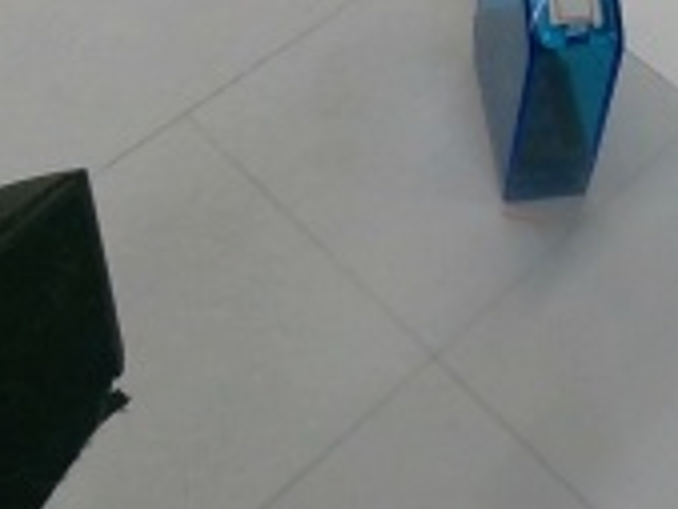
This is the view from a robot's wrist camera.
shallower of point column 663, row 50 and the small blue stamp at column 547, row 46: small blue stamp at column 547, row 46
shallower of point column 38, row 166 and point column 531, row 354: point column 531, row 354
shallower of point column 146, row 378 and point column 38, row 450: point column 38, row 450
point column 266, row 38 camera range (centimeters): 24.1
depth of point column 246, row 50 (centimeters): 24.0
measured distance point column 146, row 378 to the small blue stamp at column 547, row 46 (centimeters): 11.0
